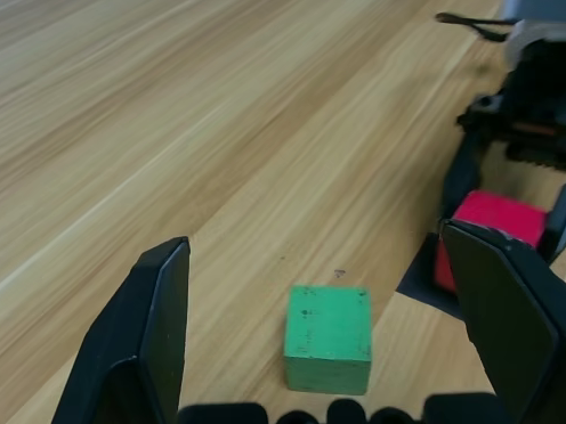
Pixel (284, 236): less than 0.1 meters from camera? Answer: no
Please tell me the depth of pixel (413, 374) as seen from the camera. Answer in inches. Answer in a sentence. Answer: The distance from the camera to pixel (413, 374) is 9.6 inches.
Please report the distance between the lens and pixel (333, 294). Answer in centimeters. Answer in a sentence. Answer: From the viewpoint of this photo, pixel (333, 294) is 23.6 centimeters away.
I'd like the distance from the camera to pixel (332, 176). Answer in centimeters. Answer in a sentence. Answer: Looking through the camera, pixel (332, 176) is about 35.4 centimeters away.
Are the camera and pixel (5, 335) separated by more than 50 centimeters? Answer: no
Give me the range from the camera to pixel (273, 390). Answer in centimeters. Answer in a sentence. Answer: Along the camera's viewing axis, pixel (273, 390) is 23.9 centimeters out.
